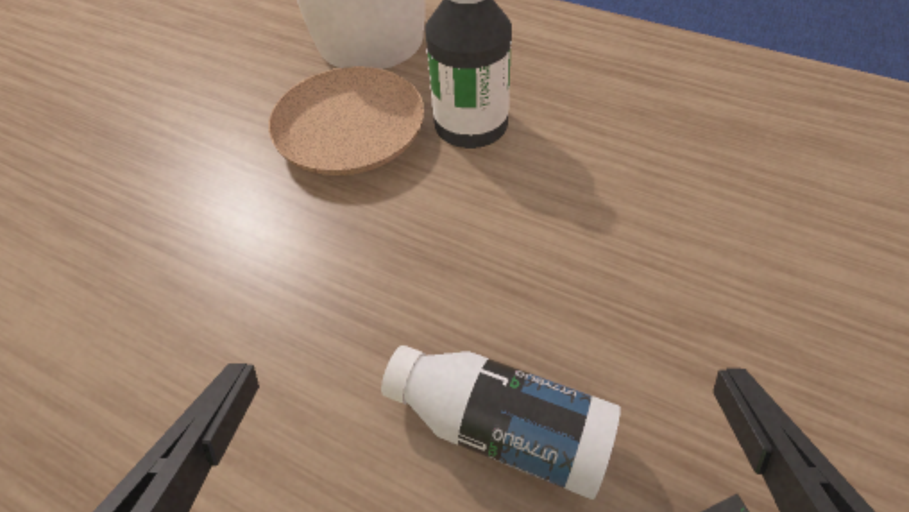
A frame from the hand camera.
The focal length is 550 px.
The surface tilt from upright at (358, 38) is 5 deg.
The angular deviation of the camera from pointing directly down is 35 deg.
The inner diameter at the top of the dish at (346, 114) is 12.4 cm.
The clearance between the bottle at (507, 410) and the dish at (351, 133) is 15.7 cm.
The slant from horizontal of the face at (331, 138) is 0 deg.
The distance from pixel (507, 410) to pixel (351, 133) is 28.1 cm.
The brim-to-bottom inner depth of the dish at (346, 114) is 1.6 cm.
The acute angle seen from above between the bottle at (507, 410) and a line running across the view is 23 deg.
